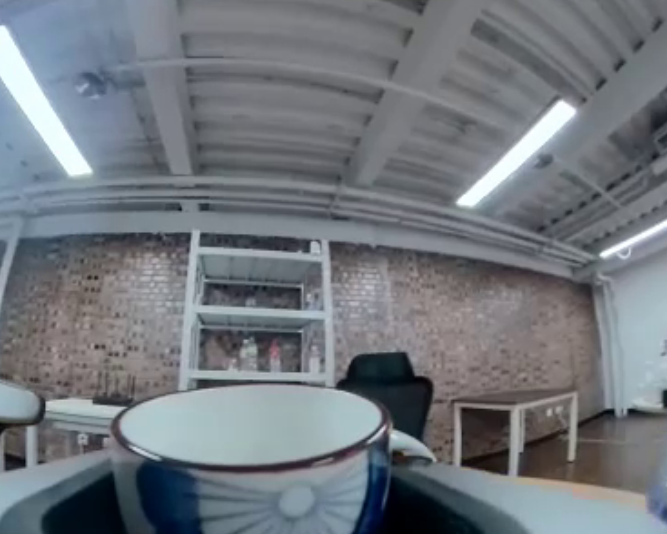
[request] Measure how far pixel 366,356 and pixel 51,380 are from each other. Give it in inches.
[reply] 102.3 in
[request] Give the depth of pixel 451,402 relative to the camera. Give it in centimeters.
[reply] 259.0 cm
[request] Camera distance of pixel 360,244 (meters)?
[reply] 2.911 m
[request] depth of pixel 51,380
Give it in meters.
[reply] 1.410 m
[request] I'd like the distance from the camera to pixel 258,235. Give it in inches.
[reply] 101.4 in
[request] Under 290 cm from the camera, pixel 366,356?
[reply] yes
